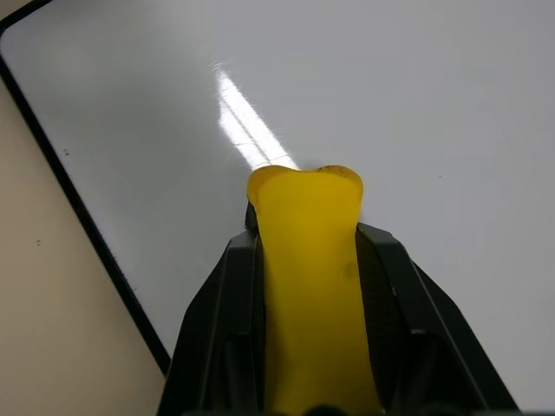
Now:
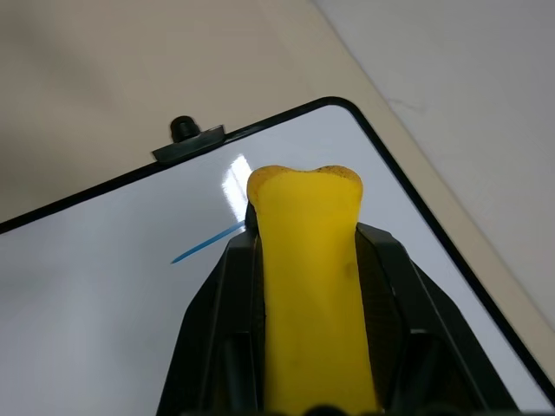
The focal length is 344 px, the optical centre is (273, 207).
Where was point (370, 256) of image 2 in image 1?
on the gripper
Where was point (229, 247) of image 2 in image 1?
on the gripper
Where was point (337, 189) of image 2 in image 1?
moved
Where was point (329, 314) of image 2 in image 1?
moved
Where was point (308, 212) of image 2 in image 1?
moved
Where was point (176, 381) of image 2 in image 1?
on the gripper
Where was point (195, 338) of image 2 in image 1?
on the gripper
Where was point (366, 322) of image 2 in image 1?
on the gripper
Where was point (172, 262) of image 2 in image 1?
out of view
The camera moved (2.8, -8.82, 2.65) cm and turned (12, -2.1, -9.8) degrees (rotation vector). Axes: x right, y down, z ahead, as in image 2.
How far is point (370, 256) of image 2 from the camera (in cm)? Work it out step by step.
Same point in image 1: it moves with the camera, so can't triangulate
Depth ≈ 8.3 cm
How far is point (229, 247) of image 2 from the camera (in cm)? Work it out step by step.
Same point in image 1: it moves with the camera, so can't triangulate
Depth ≈ 8.5 cm
